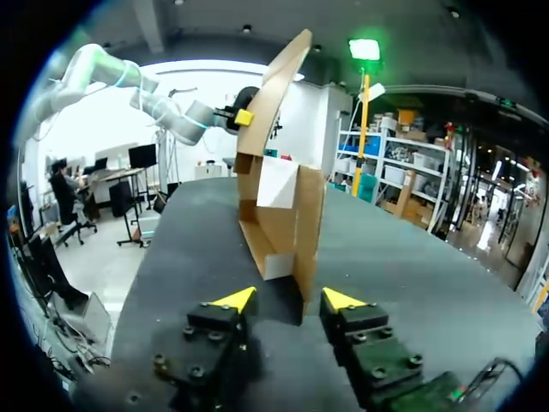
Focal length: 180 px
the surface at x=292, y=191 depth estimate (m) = 0.18
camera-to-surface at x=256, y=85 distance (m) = 2.66
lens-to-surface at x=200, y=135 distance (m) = 0.48
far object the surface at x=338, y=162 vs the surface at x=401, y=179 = surface at x=338, y=162
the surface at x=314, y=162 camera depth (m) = 3.80
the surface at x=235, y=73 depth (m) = 2.39
